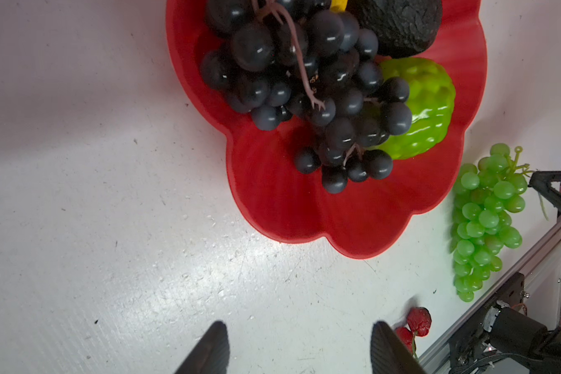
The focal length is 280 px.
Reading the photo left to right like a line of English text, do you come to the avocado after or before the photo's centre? after
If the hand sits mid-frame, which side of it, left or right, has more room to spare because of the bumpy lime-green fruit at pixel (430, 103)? left
